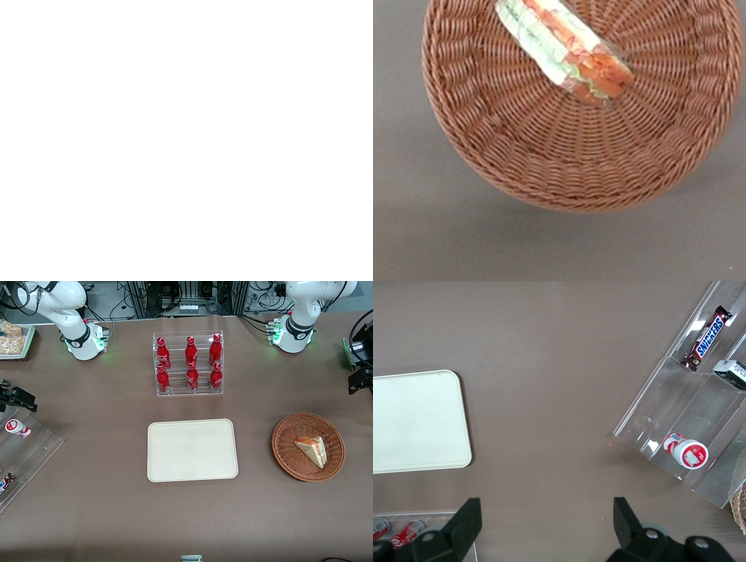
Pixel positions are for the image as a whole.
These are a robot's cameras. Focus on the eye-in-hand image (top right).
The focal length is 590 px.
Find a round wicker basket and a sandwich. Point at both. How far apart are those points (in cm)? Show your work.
Round wicker basket: at (478, 132), depth: about 57.2 cm
Sandwich: at (560, 37), depth: about 47.7 cm
Offset in the image plane: about 11.7 cm
Depth offset = 57.2 - 47.7 = 9.5 cm
Distance = sqrt(offset in the image plane^2 + depth offset^2) = sqrt(11.7^2 + 9.5^2) = 15.1 cm
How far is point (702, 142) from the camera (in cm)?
54.9
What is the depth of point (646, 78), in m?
0.58
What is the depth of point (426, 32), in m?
0.53
